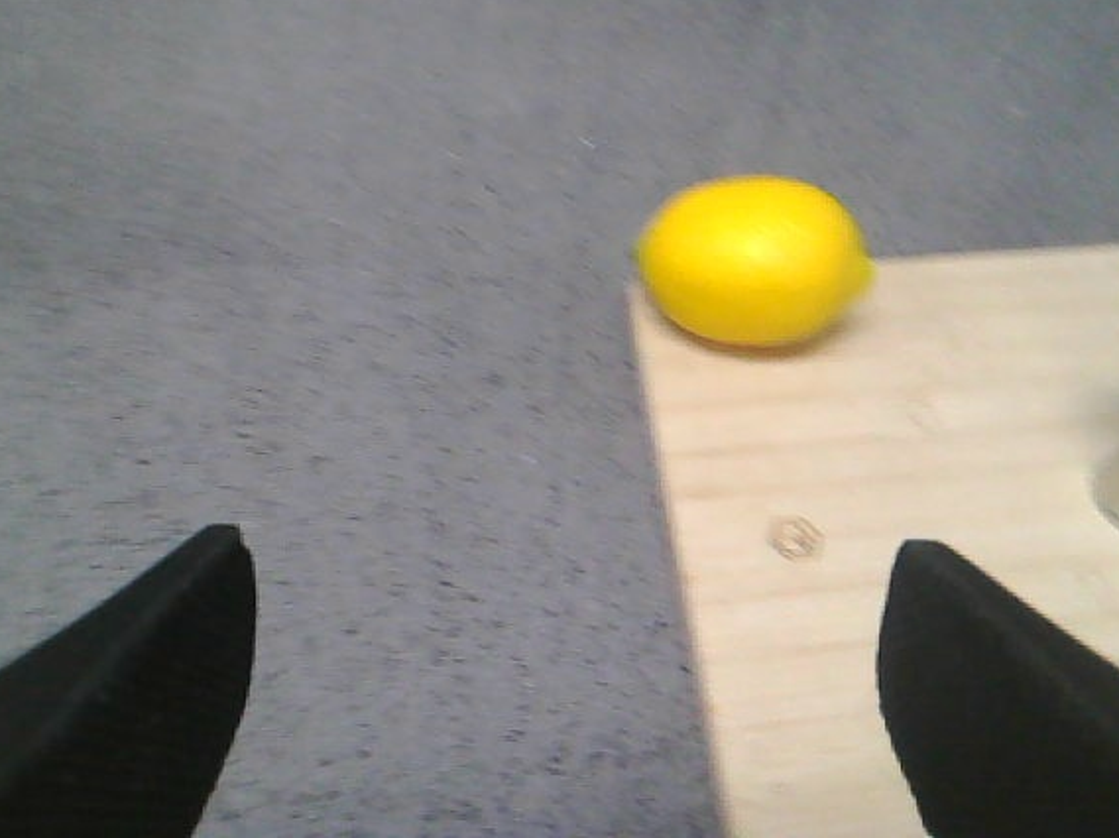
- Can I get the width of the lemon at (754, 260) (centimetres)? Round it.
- 9 cm
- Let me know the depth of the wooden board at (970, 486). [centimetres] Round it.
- 35 cm
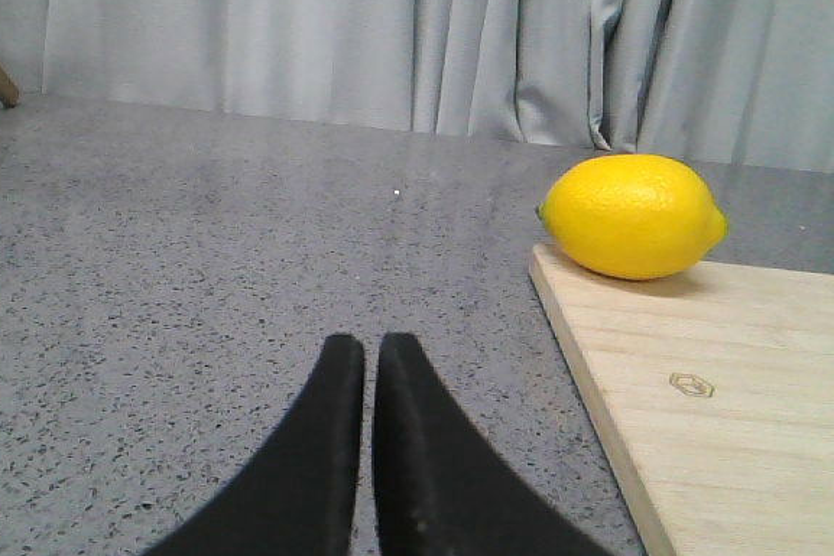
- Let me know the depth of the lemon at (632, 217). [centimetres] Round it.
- 35 cm
